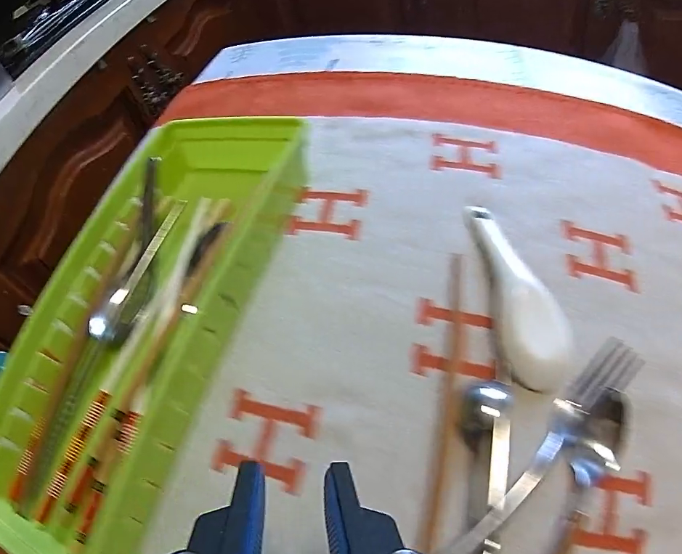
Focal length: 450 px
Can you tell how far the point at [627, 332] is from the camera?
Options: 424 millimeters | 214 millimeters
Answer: 214 millimeters
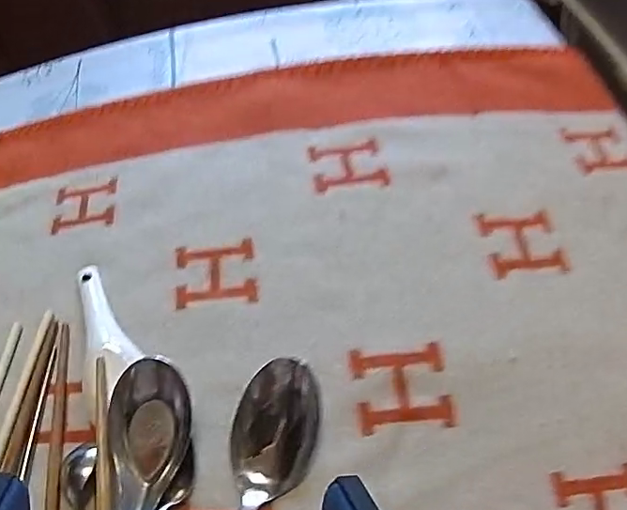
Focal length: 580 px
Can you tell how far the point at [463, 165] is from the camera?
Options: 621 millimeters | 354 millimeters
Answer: 354 millimeters
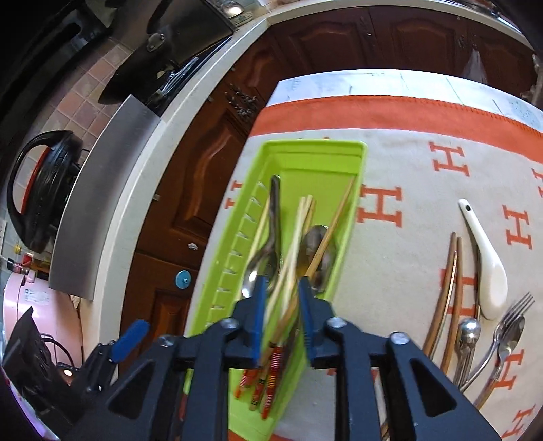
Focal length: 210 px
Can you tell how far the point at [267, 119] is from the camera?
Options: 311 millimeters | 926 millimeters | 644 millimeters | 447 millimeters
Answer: 311 millimeters
